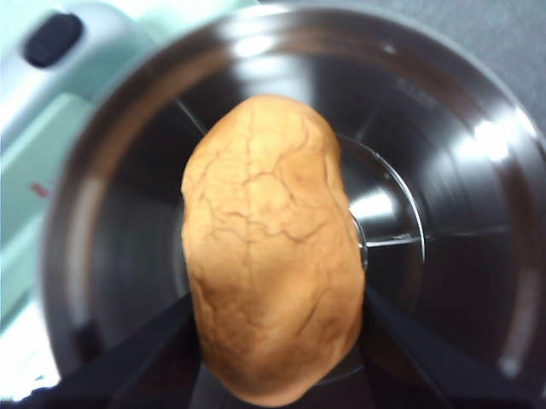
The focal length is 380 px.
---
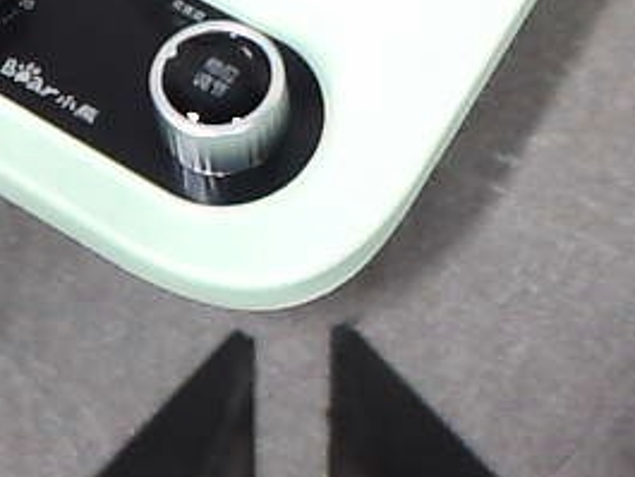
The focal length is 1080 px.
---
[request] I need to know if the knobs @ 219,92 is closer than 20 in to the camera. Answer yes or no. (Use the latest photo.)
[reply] Yes.
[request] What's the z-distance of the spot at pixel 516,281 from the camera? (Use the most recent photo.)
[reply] The distance between the lens and the spot at pixel 516,281 is 12.5 in.
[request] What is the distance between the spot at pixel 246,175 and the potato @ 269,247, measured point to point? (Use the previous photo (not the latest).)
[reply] The vector from the spot at pixel 246,175 to the potato @ 269,247 has a length of 0.8 in.
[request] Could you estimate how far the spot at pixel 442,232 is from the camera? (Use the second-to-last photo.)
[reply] The camera is separated from the spot at pixel 442,232 by 6.2 in.
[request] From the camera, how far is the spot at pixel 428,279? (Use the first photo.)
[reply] By my estimate, the spot at pixel 428,279 is 6.5 in from the camera.
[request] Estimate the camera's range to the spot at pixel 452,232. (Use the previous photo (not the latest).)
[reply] Measured from the camera, the spot at pixel 452,232 is 6.0 in away.
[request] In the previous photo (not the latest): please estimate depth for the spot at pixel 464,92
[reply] The picture puts the spot at pixel 464,92 at a depth of 4.8 in.
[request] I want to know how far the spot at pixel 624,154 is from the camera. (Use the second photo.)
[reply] The spot at pixel 624,154 has a depth from the camera of 13.1 in.
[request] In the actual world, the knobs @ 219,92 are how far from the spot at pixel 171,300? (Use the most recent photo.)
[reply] The distance separating the knobs @ 219,92 and the spot at pixel 171,300 is roughly 3.2 in.
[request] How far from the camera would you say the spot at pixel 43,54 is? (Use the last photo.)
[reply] Looking through the camera, the spot at pixel 43,54 is about 10.9 in away.
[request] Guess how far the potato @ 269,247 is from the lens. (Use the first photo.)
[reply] The potato @ 269,247 is at a depth of 3.7 in.
